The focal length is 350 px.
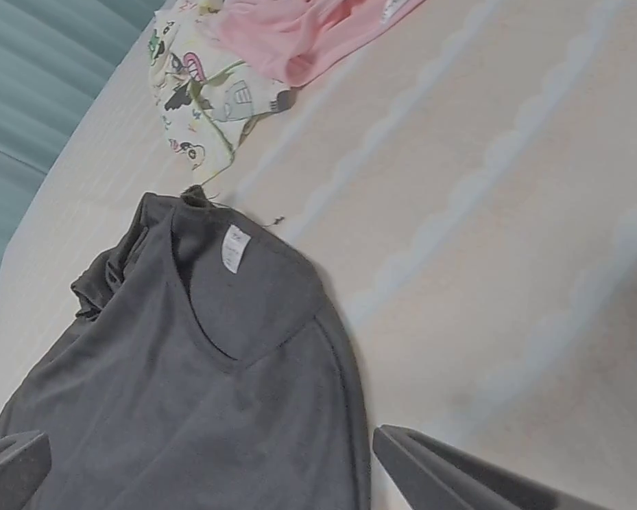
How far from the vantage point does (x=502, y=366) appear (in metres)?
0.148

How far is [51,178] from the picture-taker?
95.0 cm

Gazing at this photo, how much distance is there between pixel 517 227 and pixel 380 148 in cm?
10.0

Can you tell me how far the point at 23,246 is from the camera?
0.831m

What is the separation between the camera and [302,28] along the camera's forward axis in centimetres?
28.0

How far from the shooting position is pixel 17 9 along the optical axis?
0.885 m

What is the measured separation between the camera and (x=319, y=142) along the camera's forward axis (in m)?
0.266

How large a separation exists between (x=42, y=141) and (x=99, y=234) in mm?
1308

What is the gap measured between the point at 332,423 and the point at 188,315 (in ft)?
0.483

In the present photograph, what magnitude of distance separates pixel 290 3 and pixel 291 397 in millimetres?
323

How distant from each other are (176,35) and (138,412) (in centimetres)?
38.5

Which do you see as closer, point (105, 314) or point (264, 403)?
point (264, 403)

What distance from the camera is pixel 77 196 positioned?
61.4 centimetres

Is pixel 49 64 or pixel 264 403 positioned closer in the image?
pixel 264 403

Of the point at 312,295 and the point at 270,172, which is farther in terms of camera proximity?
the point at 270,172

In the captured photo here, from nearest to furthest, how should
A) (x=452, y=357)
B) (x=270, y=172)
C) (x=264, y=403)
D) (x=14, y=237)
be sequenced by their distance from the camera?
(x=452, y=357)
(x=264, y=403)
(x=270, y=172)
(x=14, y=237)

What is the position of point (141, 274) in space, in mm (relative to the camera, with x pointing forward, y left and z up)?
(288, 155, -18)

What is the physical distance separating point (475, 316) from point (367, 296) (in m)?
0.057

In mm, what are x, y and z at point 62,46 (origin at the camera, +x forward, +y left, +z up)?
(1080, 989, 896)

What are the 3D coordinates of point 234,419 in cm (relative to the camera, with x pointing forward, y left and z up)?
(19.6, 4.6, -9.8)

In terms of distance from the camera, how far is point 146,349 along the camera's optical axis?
267 millimetres

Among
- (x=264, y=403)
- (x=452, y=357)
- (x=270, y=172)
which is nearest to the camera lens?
(x=452, y=357)

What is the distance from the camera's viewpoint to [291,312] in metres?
0.210
